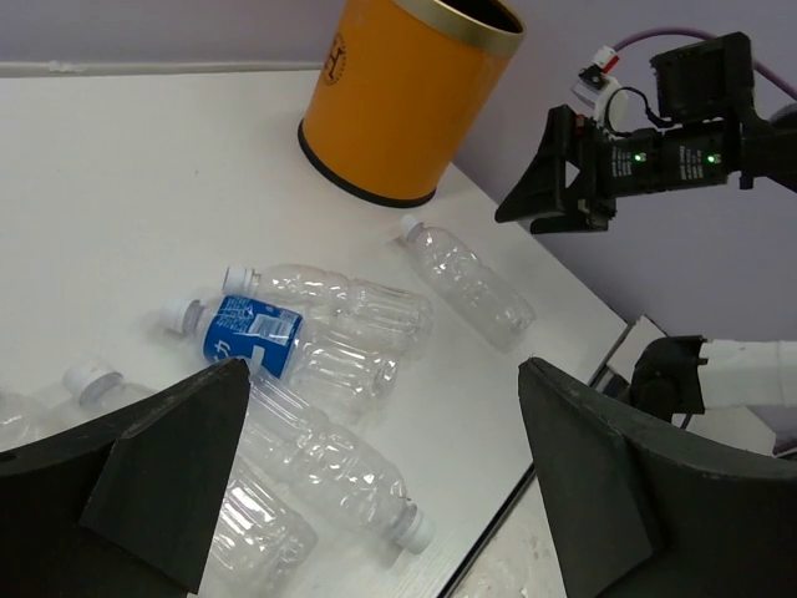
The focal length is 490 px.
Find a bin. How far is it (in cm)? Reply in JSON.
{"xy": [405, 101], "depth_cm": 58.3}
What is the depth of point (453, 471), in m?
0.468
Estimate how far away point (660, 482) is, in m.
0.066
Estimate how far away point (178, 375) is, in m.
0.406
